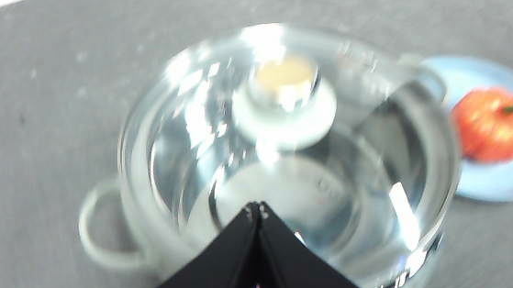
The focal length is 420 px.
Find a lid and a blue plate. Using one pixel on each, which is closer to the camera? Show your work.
Lid: pixel (303, 121), depth ~ 26.5 cm
Blue plate: pixel (511, 181), depth ~ 42.5 cm
Depths: 26.5 < 42.5
Closer: lid
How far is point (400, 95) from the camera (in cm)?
33.5
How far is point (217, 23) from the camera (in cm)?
62.9
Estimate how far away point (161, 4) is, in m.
0.669
